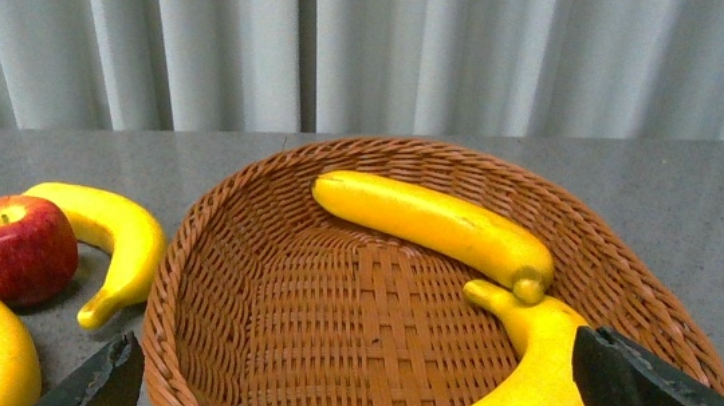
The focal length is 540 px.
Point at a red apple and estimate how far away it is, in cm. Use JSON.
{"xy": [16, 237], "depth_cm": 33.3}
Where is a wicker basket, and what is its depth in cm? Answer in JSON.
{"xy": [311, 341], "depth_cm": 31.7}
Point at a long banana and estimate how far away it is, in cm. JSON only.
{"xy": [111, 223], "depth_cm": 38.8}
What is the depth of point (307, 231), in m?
0.418
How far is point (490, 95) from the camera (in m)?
0.650
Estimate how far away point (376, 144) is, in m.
0.429
